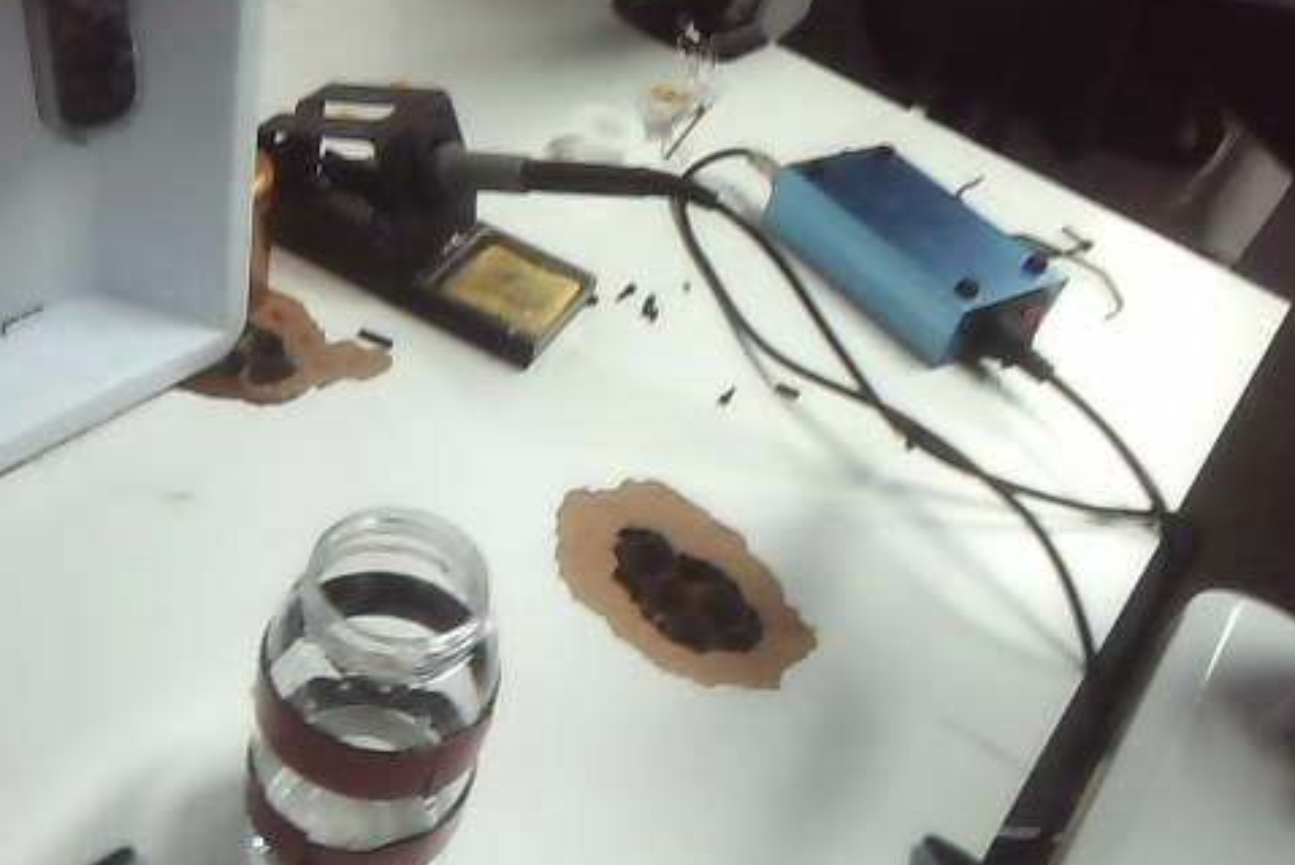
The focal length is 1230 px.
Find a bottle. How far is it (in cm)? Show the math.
Location: (380, 646)
Edges: (258, 704), (484, 730)
Span in pixels = sqrt((484 - 258)^2 + (730 - 704)^2) = 227 px
Actual span ≈ 5.5 cm
Depth = focal length * actual span / span in pixels = 1230 * 5.5 / 227 = 29.8 cm
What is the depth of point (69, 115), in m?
0.377
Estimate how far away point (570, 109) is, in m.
0.724
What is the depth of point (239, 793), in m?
0.384
